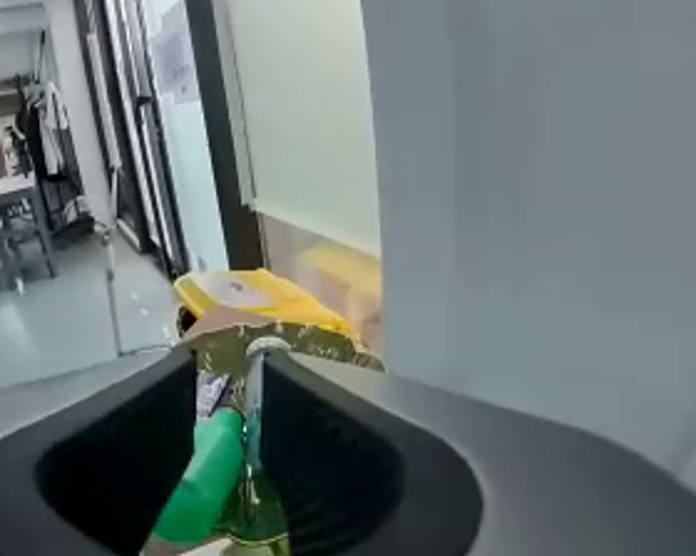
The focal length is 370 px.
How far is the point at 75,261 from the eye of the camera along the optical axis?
103.48 inches

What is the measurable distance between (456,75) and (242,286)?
0.854m

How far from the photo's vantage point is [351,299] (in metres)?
1.240

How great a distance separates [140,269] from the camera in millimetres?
2523

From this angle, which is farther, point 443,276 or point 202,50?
point 202,50

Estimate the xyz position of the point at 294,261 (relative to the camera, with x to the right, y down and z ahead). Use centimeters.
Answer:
(-19.5, -5.7, 140.6)

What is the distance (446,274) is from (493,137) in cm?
15.2

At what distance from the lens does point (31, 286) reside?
2.260 metres

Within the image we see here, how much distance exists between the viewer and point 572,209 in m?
0.310

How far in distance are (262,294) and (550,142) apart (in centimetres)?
85.2

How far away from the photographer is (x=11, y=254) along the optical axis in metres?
2.300

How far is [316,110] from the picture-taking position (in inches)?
37.08

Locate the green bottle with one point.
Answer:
(197, 480)

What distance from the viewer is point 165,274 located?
2444 mm

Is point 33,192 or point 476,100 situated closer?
point 476,100

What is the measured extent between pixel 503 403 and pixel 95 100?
3.903 metres

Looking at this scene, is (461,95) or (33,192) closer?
(461,95)

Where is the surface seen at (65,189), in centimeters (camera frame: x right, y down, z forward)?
(-281.8, -78.4, 299.5)
